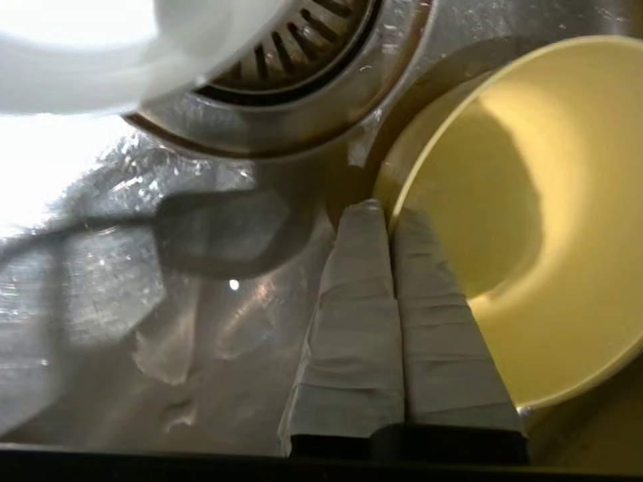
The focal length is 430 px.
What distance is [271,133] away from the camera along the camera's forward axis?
14.9 centimetres

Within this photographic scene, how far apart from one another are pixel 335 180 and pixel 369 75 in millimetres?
41

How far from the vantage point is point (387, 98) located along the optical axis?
161mm

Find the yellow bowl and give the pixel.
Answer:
(582, 221)

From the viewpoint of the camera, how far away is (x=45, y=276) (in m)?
0.159

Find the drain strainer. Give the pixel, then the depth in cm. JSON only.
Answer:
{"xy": [287, 47], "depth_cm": 13.7}

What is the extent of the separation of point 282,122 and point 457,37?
68 millimetres

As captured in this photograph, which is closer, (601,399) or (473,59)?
(473,59)

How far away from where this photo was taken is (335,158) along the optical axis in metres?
0.167

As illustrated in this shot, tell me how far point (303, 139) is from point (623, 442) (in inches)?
8.05

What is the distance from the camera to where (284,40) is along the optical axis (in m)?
0.137

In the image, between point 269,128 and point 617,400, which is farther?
point 617,400

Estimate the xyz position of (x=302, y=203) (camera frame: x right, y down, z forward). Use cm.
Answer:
(-0.7, -1.5, 17.3)

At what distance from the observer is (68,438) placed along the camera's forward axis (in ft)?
0.587

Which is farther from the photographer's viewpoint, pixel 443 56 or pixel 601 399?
pixel 601 399

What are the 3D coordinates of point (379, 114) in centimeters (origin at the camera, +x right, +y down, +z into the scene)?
(2.2, -4.8, 16.4)

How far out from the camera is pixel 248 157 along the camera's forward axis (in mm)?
153

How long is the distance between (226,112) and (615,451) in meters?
0.229

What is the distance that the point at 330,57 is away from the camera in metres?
0.140
